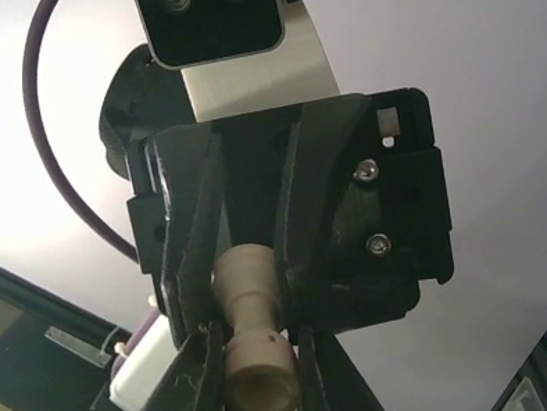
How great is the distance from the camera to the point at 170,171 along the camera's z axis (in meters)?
0.136

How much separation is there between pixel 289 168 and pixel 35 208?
0.741 metres

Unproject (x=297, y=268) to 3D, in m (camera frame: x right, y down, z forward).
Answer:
(0.004, 0.011, 0.097)

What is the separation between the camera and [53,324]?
0.826 meters

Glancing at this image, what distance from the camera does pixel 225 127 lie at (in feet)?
0.539

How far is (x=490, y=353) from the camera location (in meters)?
0.726

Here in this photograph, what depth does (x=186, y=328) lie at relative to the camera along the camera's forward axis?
9.9 centimetres

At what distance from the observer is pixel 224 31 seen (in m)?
0.164

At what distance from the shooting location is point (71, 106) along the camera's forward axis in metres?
0.711

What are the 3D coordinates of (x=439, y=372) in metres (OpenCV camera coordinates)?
(0.220, 0.221, 0.748)

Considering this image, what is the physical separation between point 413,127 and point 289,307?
0.097 metres

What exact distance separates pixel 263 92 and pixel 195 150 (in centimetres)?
4.5

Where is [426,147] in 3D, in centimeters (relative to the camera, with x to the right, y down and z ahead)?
(4.8, -1.8, 17.4)

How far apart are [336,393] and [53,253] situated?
2.639 ft

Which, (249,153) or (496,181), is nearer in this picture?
(249,153)

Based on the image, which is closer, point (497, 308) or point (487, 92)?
point (487, 92)

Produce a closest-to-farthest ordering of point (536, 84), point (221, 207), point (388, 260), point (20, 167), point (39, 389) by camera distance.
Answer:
point (221, 207), point (388, 260), point (536, 84), point (20, 167), point (39, 389)

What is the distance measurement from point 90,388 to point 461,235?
591mm

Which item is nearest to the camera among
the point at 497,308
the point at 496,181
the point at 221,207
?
the point at 221,207

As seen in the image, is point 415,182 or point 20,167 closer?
point 415,182

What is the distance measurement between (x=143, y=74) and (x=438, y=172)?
0.469ft

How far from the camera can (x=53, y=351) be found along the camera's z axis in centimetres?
86.2

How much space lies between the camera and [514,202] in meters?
0.662
